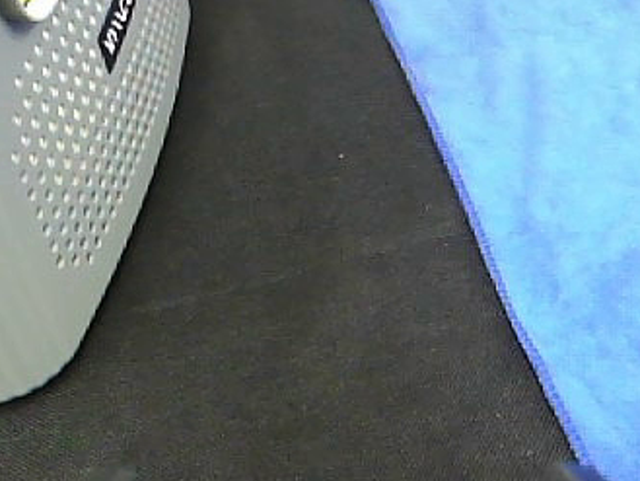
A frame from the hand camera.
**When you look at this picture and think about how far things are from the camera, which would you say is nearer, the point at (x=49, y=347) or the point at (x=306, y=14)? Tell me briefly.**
the point at (x=49, y=347)

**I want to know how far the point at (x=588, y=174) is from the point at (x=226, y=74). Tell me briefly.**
0.219m or so.

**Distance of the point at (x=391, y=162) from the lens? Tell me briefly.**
0.504m.

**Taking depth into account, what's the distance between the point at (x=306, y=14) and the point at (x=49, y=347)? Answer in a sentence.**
That's roughly 0.285m.

